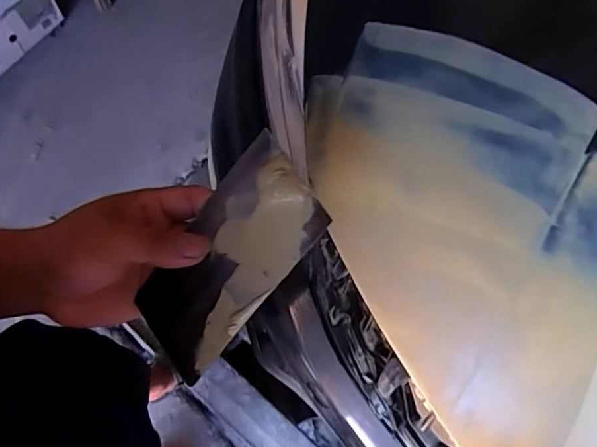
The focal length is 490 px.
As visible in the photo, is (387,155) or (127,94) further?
(127,94)

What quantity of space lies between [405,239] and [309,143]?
0.107m

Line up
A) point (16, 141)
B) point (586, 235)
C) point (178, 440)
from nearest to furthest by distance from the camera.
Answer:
point (586, 235)
point (178, 440)
point (16, 141)

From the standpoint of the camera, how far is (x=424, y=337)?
356mm

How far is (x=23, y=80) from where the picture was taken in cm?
137.9

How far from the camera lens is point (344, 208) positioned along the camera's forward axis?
366 mm

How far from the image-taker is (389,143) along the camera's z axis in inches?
14.07

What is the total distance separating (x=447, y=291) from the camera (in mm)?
350

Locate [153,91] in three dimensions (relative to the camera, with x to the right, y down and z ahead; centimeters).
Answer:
(-43.0, -39.3, 146.4)

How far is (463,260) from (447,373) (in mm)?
82

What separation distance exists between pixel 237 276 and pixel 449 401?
18.7cm

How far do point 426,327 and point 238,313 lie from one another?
0.506ft

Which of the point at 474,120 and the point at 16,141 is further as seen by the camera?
the point at 16,141

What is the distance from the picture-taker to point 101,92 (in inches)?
56.64

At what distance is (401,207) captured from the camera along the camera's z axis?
35.4 centimetres

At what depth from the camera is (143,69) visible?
1.469 m

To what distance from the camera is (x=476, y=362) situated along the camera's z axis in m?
0.345

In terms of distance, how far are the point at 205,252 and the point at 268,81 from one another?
33.4 centimetres

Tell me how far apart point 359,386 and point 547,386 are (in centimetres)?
32.0

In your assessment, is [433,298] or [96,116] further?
[96,116]

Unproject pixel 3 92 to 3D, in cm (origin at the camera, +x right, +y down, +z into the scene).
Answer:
(-81.4, -36.3, 136.3)

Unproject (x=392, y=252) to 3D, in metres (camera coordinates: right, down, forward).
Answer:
(0.069, 0.021, 0.359)

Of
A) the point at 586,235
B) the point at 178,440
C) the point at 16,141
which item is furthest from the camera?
the point at 16,141
